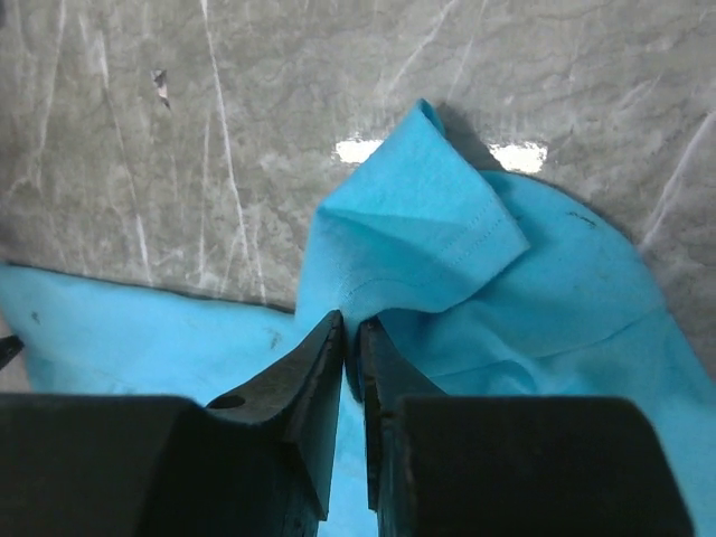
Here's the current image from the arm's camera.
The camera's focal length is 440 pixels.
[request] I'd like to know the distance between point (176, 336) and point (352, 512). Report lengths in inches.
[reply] ~6.0 in
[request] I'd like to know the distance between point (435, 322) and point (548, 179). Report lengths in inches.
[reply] ~2.4 in
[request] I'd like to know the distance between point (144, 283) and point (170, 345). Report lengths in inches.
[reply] ~1.8 in
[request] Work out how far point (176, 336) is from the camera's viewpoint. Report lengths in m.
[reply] The depth is 0.280 m.
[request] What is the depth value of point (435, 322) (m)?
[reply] Estimated at 0.159 m.
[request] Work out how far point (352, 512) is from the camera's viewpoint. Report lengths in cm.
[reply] 22.3 cm, roughly.
